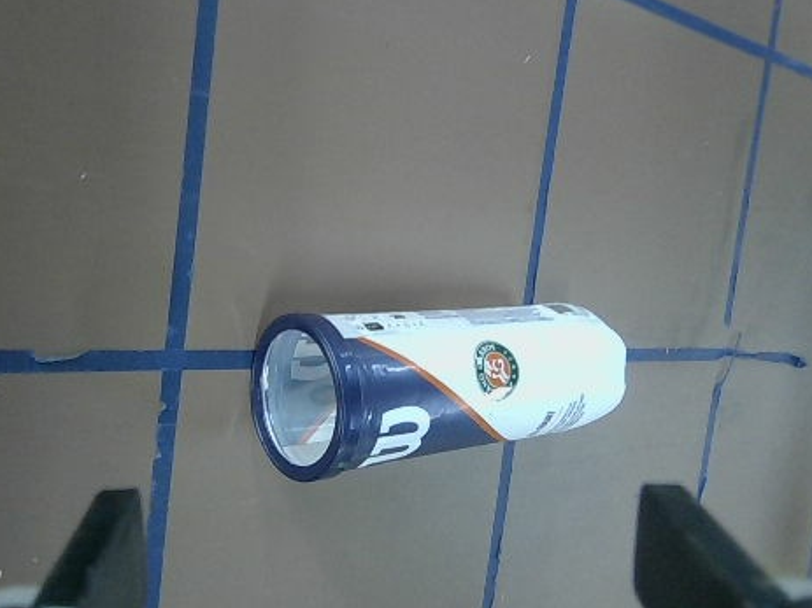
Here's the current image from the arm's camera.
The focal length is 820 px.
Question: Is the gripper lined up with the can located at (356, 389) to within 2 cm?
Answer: no

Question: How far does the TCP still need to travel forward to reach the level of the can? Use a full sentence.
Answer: Along where the gripper points, the separation between its tips and the can is 18.9 cm.

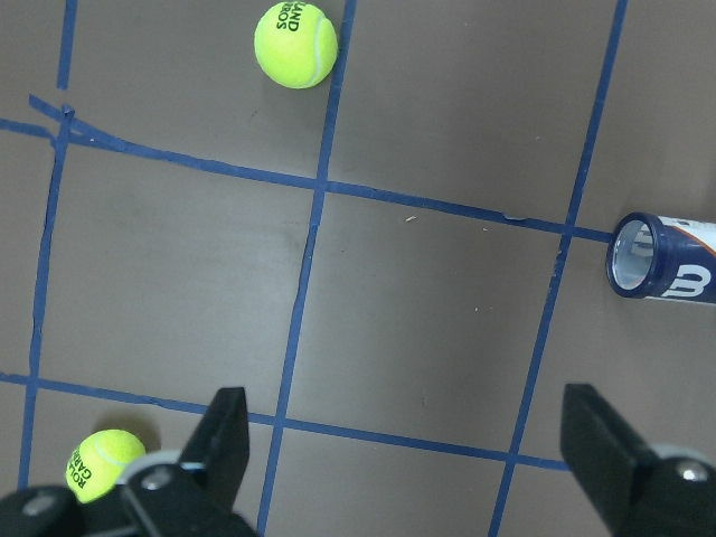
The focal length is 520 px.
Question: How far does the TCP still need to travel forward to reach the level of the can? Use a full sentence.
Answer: Along where the gripper points, the separation between its tips and the can is 28.3 cm.

